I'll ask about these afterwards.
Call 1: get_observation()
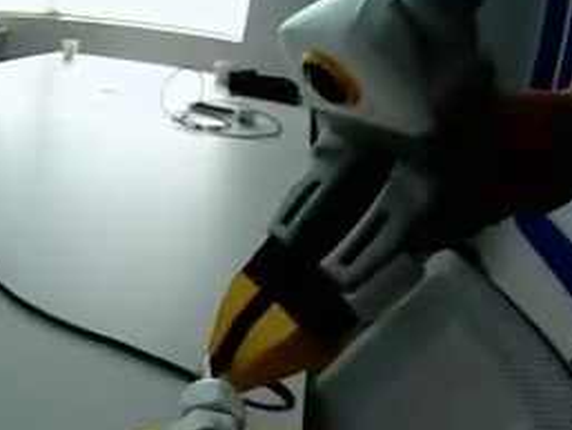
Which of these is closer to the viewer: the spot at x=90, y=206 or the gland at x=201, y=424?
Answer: the gland at x=201, y=424
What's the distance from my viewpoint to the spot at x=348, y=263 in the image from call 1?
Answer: roughly 18.9cm
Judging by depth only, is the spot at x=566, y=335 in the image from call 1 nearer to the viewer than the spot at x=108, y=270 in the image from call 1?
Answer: no
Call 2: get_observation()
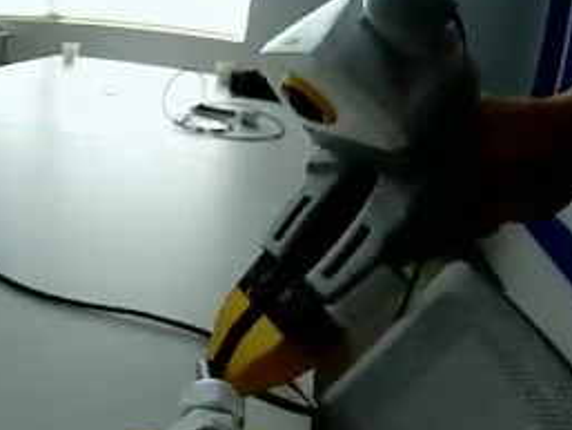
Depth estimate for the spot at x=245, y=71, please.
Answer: roughly 165.4cm
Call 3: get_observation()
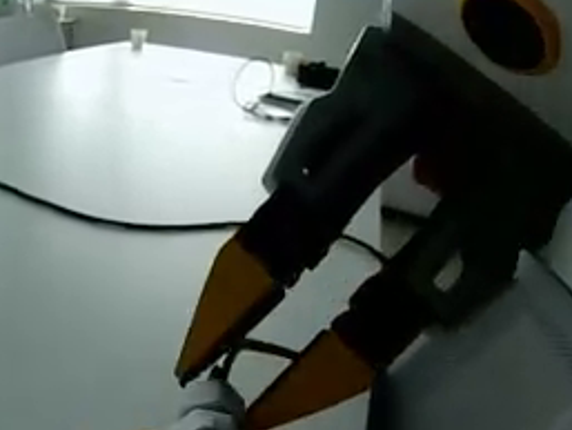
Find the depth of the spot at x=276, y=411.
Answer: roughly 13.3cm
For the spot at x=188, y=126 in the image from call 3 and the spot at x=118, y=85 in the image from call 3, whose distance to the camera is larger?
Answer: the spot at x=118, y=85 in the image from call 3
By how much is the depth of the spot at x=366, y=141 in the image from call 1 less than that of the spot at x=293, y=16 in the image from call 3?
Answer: 217.9cm
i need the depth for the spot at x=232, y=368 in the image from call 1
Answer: roughly 19.2cm
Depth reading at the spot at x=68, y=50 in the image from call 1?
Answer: roughly 178.9cm
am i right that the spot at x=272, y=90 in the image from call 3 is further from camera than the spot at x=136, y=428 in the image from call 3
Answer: yes
